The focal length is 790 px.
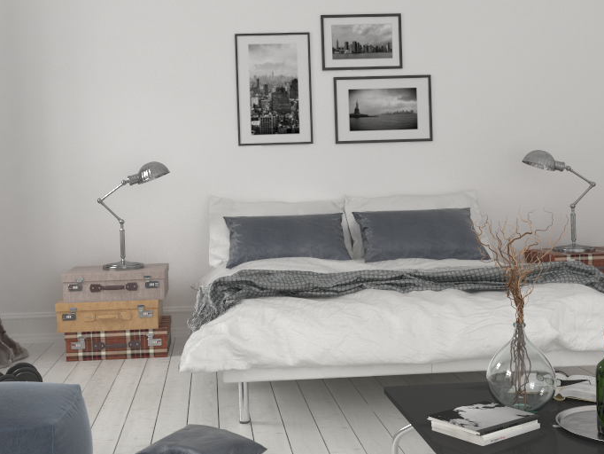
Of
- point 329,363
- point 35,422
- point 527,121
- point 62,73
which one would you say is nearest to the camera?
point 35,422

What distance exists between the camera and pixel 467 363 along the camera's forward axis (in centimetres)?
358

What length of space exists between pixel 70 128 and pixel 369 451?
344 centimetres

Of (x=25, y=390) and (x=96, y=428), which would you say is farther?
(x=96, y=428)

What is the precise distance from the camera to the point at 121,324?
4.94 metres

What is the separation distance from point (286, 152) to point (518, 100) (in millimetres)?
1771

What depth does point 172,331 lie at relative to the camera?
223 inches

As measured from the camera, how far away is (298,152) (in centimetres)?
573

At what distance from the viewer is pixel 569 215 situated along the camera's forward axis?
5.99m

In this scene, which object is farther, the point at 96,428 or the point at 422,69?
the point at 422,69

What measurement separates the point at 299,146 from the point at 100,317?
190 cm

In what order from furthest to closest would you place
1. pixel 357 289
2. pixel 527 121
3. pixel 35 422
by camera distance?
pixel 527 121, pixel 357 289, pixel 35 422

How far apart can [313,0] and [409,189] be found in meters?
1.55

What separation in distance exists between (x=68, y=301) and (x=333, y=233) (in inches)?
69.0

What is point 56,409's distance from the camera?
8.17 ft

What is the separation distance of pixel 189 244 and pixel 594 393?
11.5 ft

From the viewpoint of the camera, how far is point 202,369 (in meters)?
3.29

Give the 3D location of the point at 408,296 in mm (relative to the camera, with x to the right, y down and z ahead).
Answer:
(507, 330, 3798)

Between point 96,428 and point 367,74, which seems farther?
point 367,74

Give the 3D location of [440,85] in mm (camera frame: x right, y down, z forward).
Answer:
(1020, -1043, 5832)

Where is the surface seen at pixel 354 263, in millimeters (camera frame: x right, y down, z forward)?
(328, 229, 4964)

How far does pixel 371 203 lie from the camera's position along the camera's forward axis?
5.56m

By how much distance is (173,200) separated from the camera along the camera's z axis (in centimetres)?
564
